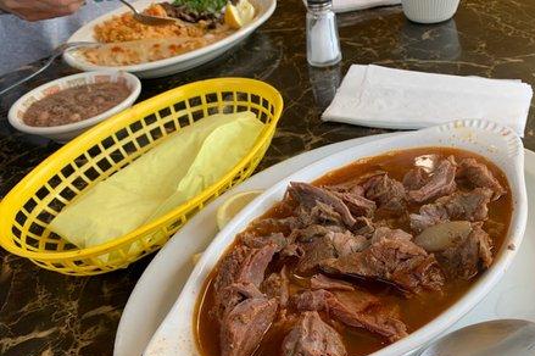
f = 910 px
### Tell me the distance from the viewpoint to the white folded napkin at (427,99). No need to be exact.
Close to 62 cm.

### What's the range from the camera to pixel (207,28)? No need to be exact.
78 cm or so.

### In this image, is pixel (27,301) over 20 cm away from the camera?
Yes

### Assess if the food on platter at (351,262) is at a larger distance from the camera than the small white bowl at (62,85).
No

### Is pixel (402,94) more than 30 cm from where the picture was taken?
Yes

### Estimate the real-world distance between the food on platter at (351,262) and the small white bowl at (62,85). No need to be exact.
That's roughly 33 cm.

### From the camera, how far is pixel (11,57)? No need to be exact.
The camera is 84 cm from pixel (11,57).

